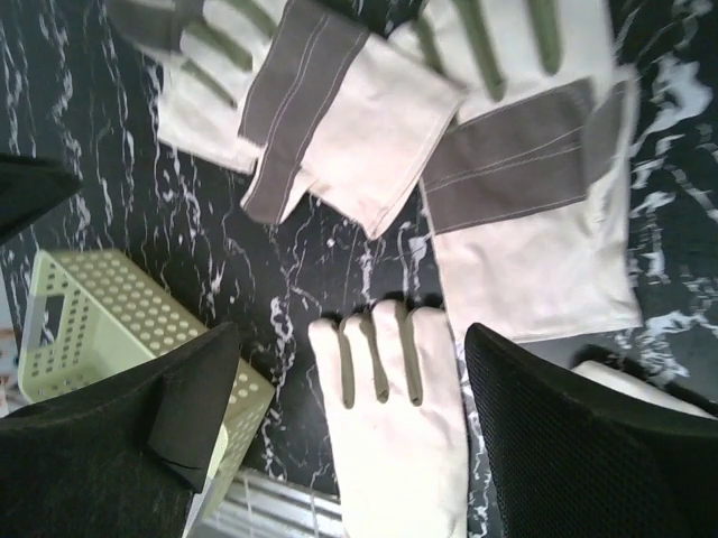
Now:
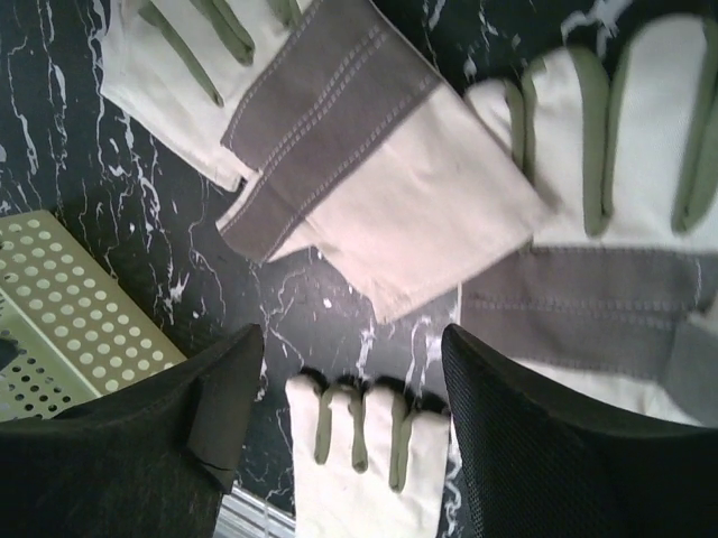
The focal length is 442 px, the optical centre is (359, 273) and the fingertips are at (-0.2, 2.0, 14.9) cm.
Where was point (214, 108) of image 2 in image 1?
[231, 113]
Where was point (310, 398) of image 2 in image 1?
[330, 336]
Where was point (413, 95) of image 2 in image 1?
[353, 48]
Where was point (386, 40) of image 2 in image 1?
[330, 19]
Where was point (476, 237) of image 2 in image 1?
[417, 128]
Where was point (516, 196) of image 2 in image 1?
[434, 88]
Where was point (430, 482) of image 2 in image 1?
[446, 386]
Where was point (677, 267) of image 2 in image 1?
[560, 99]
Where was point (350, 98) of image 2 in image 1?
[314, 65]
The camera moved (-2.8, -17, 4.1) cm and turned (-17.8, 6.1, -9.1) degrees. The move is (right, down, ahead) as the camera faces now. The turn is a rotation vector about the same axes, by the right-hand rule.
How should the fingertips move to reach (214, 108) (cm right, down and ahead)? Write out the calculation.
Same point in image 1: (231, 113)
Lens distortion: small
Corrected for the turn = (231, 113) rotated by (17.8, -6.1, 9.1) degrees = (193, -108)
Shift in y = -108 - 108 = -216 px
Pixels from centre = -108 - 273 = -381 px
Depth = (focal length * move down - pixels from centre * move ahead) / shift = (442 * (-17) - (-381) * 4.1) / (-216) = (-7514 - (-1562.1)) / (-216) = -5951.9 / (-216) = 27.6 cm
Right of the camera: about -9.1 cm
Down from the camera: about -10.4 cm
Offset = (right, down, depth) - fingertips = (-9.1, -10.4, 27.6) - (-0.2, 2.0, 14.9) = (-8.9, -12.4, 12.7) cm
Would closing now pinch that exact spot? no
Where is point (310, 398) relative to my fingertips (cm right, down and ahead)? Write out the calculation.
Same point in image 1: (330, 336)
Lens distortion: small
Corrected for the turn = (330, 336) rotated by (17.8, -6.1, 9.1) degrees = (283, 189)
Shift in y = 189 - 398 = -209 px
Pixels from centre = 189 - 273 = -84 px
Depth = (focal length * move down - pixels from centre * move ahead) / shift = (442 * (-17) - (-84) * 4.1) / (-209) = (-7514 - (-344.4)) / (-209) = -7169.6 / (-209) = 34.3 cm
Right of the camera = (x - centre x) * depth / focal length = (310 - 359) * 34.3 / 442 = -3.8 cm
Down from the camera = (y - centre y) * depth / focal length = (398 - 273) * 34.3 / 442 = 9.7 cm
Offset = (right, down, depth) - fingertips = (-3.8, 9.7, 34.3) - (-0.2, 2.0, 14.9) = (-3.6, 7.7, 19.4) cm
Would closing now pinch that exact spot? no
